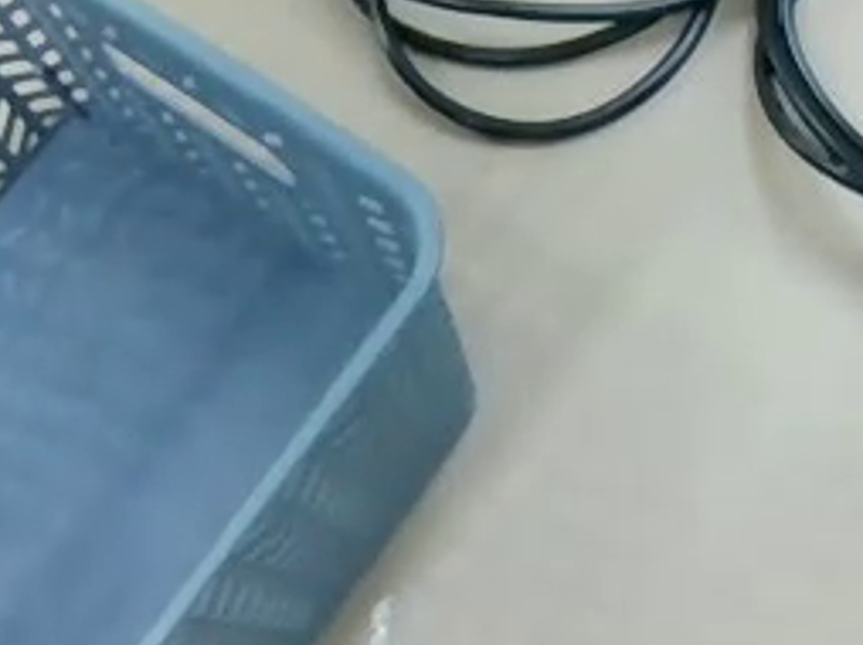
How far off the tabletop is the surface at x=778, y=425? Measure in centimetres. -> 0.0 cm
